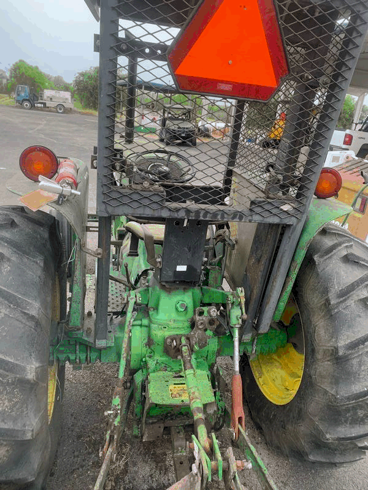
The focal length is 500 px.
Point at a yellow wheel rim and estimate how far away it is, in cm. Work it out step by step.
Location: (54, 366)
Opposite edges: (48, 422), (57, 275)
Size in the image = √((57 - 48)² + (422 - 275)²) = 147 px
Actual size ≈ 68.5 cm
Depth = focal length · actual size / size in the image = 500 · 68.5 / 147 = 233.0 cm
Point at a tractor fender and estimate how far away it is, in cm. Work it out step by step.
Location: (306, 236)
Opposite edges: (272, 318), (331, 198)
Size in the image = √((331 - 272)² + (318 - 198)²) = 134 px
Actual size ≈ 58.5 cm
Depth = focal length · actual size / size in the image = 500 · 58.5 / 134 = 218.3 cm
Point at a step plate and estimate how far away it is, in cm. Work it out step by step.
Location: (112, 294)
Opposite edges: (86, 284), (123, 302)
Size in the image = √((123 - 86)² + (302 - 284)²) = 41 px
Actual size ≈ 25.2 cm
Depth = focal length · actual size / size in the image = 500 · 25.2 / 41 = 307.3 cm
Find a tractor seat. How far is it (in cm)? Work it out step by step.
Location: (153, 230)
Opposite edges: (125, 228), (210, 236)
Size in the image = √((210 - 125)² + (236 - 228)²) = 85 px
Actual size ≈ 45.9 cm
Depth = focal length · actual size / size in the image = 500 · 45.9 / 85 = 270.0 cm
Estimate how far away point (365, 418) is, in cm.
204.3
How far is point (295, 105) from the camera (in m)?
2.058
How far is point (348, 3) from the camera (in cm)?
172.1
